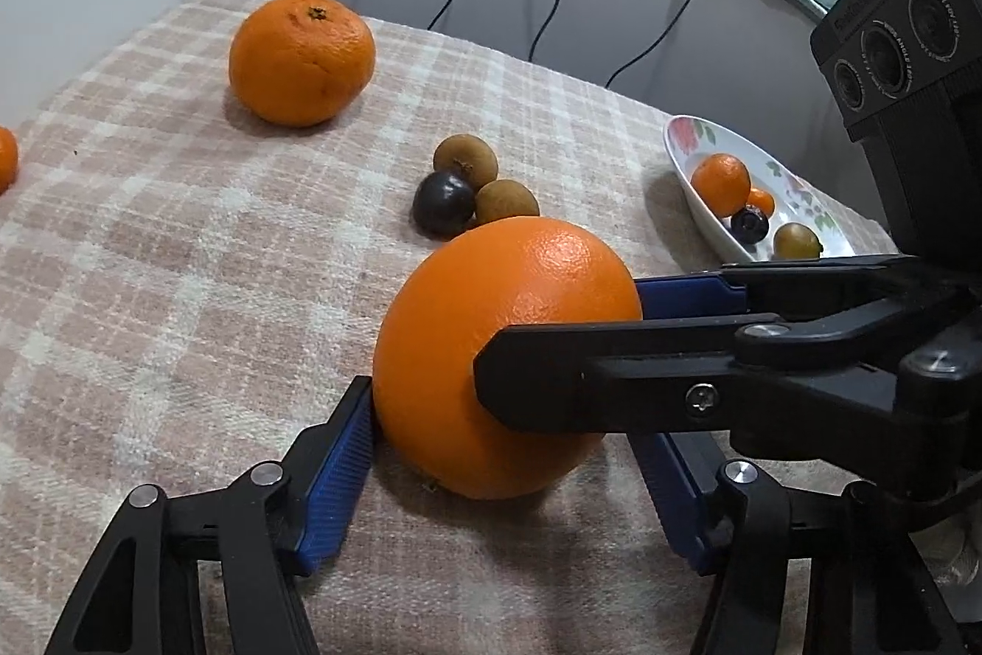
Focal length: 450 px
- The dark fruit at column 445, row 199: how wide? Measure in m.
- around 0.024 m
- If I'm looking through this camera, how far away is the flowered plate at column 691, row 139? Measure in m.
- around 0.279 m
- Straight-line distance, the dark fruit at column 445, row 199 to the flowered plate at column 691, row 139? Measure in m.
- around 0.192 m
